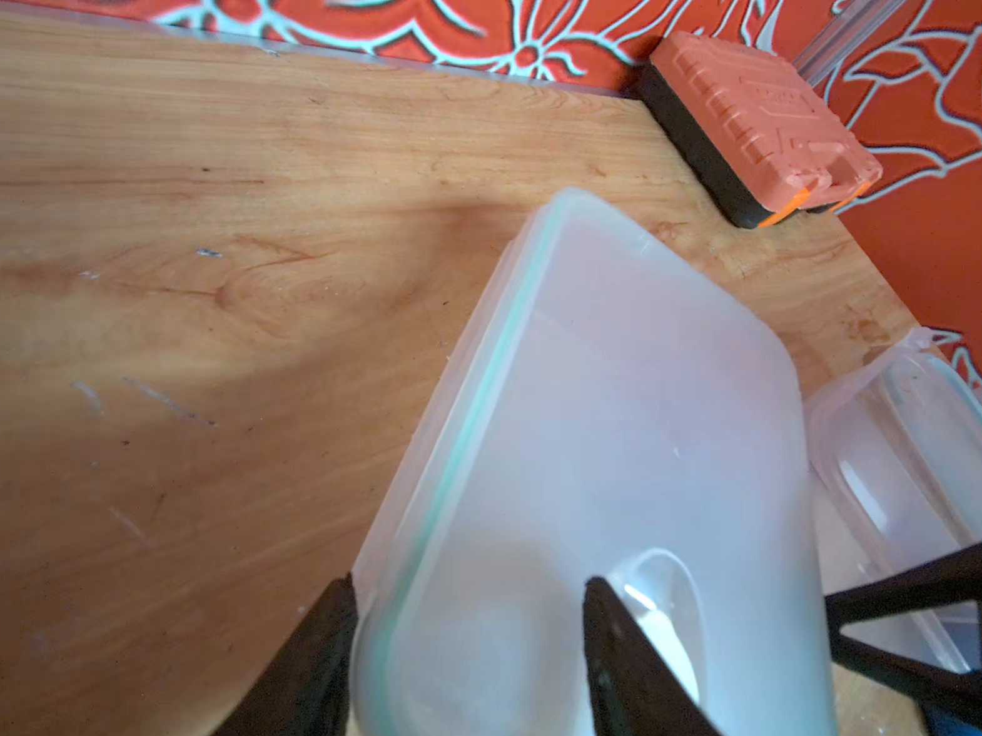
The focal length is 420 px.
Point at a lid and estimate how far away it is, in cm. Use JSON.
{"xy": [792, 152], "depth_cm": 38.0}
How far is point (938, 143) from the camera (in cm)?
49.5
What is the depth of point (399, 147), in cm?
26.0
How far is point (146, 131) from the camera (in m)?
0.195
